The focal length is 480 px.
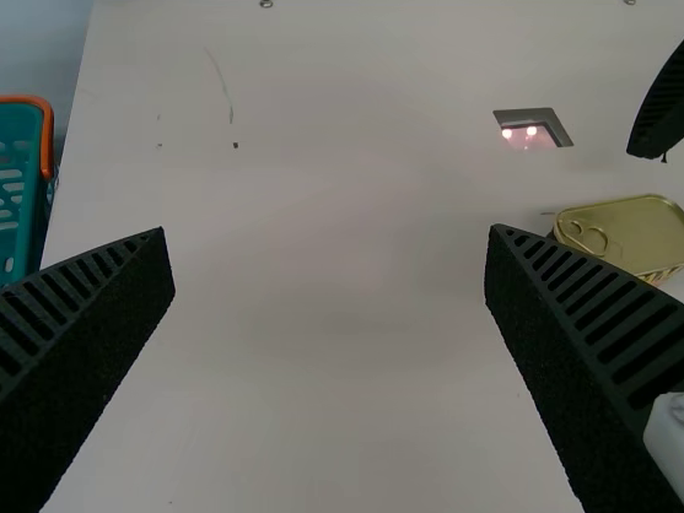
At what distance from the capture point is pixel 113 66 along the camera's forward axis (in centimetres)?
42.1

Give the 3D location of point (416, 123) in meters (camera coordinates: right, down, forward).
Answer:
(0.066, -0.117, 0.414)

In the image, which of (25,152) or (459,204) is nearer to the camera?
(459,204)

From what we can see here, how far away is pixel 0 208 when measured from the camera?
0.536m

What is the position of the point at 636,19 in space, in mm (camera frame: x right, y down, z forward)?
(349, -281, 538)

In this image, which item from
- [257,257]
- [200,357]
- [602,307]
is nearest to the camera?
[602,307]

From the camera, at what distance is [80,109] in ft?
1.284

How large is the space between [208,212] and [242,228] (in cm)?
2.9

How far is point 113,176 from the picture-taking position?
358 millimetres

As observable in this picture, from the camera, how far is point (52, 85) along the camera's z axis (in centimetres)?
58.8

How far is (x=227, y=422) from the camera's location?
0.275 m

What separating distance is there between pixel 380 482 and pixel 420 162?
240mm

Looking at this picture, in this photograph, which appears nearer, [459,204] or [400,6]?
[459,204]

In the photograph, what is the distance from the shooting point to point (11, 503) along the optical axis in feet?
0.240

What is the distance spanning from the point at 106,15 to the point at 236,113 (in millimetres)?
189

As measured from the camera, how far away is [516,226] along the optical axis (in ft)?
1.192

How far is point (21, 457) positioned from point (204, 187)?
0.301 m

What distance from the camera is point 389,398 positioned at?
288 millimetres

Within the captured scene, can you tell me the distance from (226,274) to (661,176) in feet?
1.226

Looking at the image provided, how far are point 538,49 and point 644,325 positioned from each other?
0.495 metres

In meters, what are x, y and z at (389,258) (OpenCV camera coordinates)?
(0.034, 0.001, 0.338)

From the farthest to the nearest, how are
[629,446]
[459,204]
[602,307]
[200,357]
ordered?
[459,204] > [200,357] > [602,307] > [629,446]

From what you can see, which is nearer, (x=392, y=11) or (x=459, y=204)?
(x=459, y=204)
